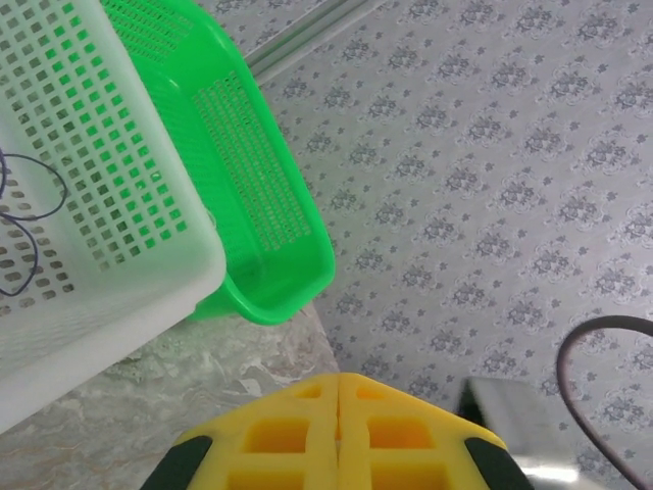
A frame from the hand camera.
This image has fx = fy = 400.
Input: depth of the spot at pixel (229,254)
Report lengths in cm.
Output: 49.3
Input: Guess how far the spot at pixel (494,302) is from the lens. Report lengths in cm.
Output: 63.1
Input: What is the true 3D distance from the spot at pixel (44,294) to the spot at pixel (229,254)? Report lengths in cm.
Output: 23.1
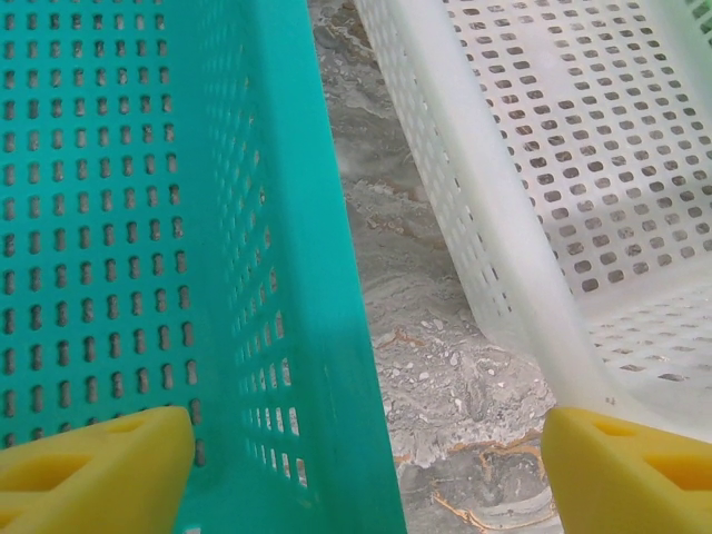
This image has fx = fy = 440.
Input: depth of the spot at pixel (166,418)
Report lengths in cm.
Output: 8.4
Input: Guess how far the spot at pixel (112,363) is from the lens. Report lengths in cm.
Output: 16.5
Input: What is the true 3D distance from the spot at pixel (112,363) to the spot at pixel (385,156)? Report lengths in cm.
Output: 14.8
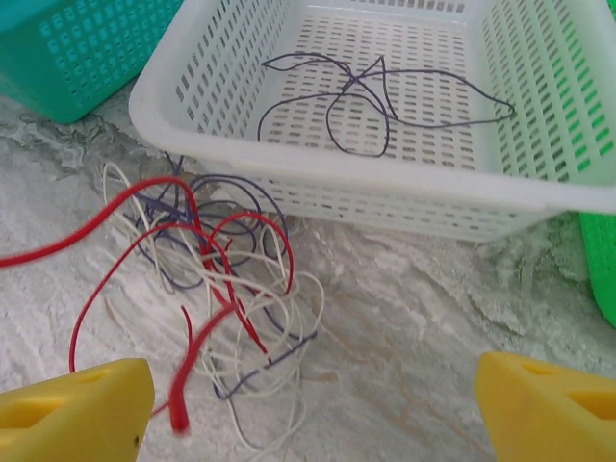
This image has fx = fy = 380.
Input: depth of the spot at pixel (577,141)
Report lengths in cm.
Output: 22.2
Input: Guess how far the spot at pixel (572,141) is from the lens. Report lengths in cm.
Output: 22.4
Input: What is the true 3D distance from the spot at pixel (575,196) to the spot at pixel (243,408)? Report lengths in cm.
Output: 19.8
